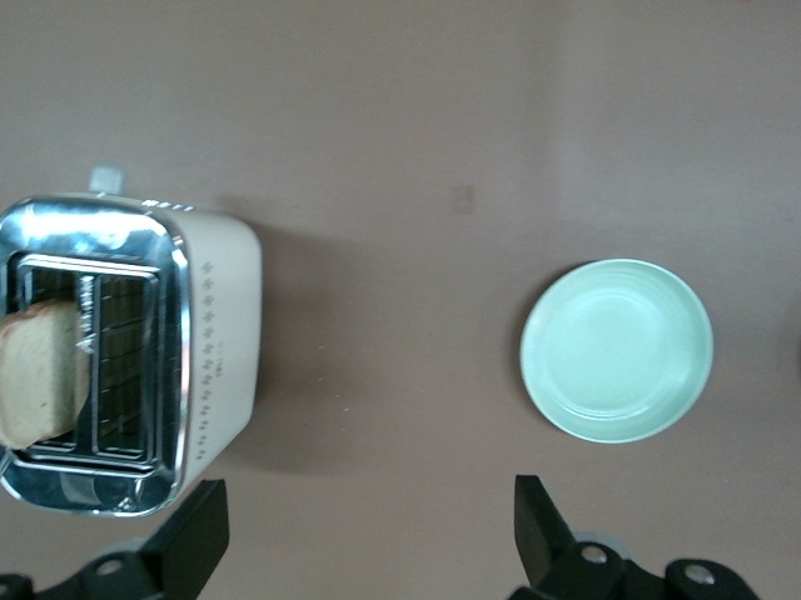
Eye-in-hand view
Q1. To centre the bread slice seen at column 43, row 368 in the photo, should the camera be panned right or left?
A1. Left

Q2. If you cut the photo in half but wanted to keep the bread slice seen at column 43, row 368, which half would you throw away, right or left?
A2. Right

